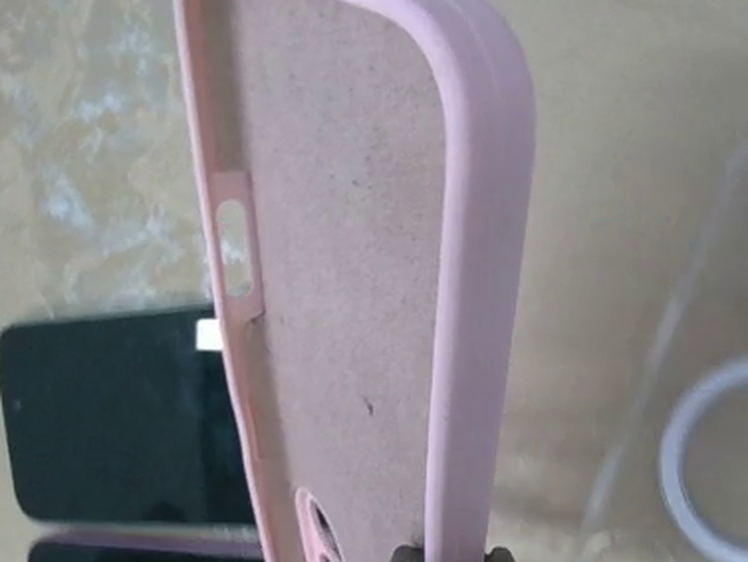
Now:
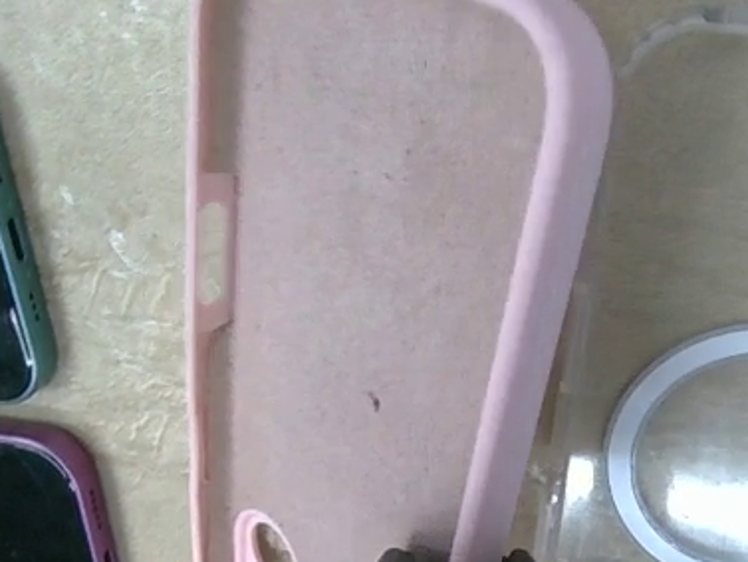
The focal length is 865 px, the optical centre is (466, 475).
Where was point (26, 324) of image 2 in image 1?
hidden
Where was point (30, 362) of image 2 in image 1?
hidden
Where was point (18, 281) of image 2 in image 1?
hidden
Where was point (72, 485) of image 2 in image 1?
out of view
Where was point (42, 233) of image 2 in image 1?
hidden
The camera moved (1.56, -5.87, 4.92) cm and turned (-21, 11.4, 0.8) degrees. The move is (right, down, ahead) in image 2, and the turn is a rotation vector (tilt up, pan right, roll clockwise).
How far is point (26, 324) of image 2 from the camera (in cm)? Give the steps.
Same point in image 1: hidden, so can't triangulate
Depth ≈ 17.4 cm
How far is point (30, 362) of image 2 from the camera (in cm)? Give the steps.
Same point in image 1: hidden, so can't triangulate
Depth ≈ 17.8 cm
